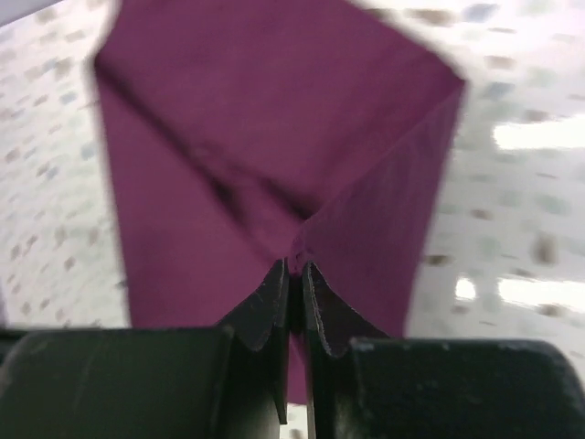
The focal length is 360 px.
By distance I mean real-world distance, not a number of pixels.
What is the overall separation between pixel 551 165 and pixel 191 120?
333 mm

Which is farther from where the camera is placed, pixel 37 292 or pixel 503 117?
pixel 37 292

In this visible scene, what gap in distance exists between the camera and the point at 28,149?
52.2 centimetres

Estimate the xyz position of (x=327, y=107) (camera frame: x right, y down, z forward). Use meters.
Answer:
(0.025, -0.105, 0.321)

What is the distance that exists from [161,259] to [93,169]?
173 millimetres

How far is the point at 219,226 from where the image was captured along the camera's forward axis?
1.188 feet

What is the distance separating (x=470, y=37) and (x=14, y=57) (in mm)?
582

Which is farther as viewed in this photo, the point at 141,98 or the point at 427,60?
the point at 141,98

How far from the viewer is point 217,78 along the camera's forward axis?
14.20 inches

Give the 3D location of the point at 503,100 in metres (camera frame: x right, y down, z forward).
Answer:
(0.152, -0.094, 0.266)

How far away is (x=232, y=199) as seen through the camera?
0.368 meters

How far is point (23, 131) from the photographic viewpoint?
20.46 inches

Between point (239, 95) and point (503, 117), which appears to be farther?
point (239, 95)

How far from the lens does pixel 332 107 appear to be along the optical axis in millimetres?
319

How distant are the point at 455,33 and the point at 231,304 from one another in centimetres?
30.6

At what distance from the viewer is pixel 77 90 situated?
45.5 centimetres

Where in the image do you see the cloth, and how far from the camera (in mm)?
(256, 119), 353 mm

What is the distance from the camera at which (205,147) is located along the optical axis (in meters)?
0.384
